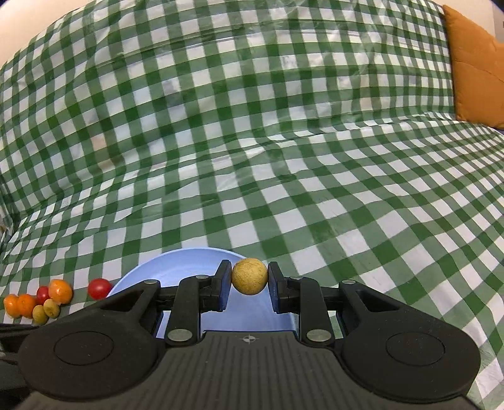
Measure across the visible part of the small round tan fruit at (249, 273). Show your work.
Real size ~ 2.1 cm
Opposite edges: (249, 258), (249, 295)
Size in the image = 295 - 258 = 37 px
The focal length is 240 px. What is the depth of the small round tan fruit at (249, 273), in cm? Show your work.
Distance from the camera = focal length * real size / size in the image = 240 * 2.1 / 37 = 13.6 cm
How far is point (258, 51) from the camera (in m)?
0.388
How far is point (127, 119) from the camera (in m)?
0.401
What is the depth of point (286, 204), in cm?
31.0
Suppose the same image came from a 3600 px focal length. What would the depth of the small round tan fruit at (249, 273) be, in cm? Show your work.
Distance from the camera = focal length * real size / size in the image = 3600 * 2.1 / 37 = 204.3 cm
